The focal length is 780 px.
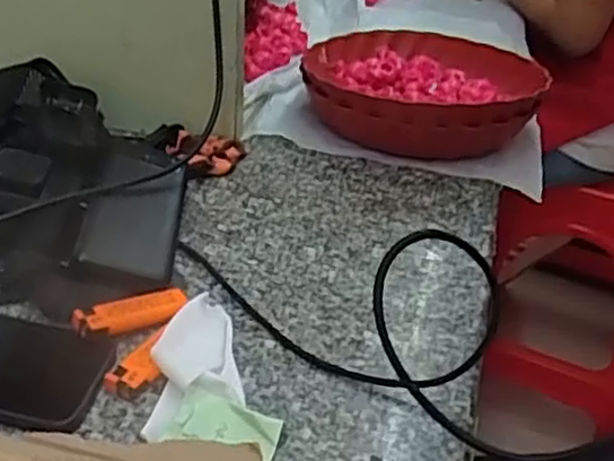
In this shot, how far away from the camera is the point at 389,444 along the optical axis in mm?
482

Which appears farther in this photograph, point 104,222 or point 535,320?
point 535,320

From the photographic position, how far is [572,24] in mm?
1116

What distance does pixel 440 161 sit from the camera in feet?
2.503

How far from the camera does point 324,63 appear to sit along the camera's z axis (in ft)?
2.848

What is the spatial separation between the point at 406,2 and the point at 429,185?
518 millimetres

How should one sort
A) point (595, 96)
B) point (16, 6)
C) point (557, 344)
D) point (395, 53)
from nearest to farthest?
point (16, 6), point (395, 53), point (595, 96), point (557, 344)

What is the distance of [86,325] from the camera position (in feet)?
1.685

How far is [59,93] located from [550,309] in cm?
132.7

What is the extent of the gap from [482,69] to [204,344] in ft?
1.682

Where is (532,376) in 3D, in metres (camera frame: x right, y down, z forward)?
(0.394, 0.256, 1.400)

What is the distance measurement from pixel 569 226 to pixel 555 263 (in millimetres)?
461

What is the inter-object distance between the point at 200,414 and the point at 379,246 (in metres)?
0.237

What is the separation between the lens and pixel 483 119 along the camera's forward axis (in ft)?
2.388

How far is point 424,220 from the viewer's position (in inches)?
27.12

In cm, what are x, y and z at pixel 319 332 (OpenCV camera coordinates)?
(0.9, 7.3, 56.0)

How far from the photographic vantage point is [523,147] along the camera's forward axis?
79.4 centimetres

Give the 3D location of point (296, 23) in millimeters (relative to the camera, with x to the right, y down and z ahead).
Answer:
(-14, -266, 985)

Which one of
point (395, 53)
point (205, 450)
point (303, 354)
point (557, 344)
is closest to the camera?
point (205, 450)

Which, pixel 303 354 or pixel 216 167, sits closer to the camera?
pixel 303 354

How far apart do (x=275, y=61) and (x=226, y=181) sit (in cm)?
23.1

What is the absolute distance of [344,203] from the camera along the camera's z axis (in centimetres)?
69.8
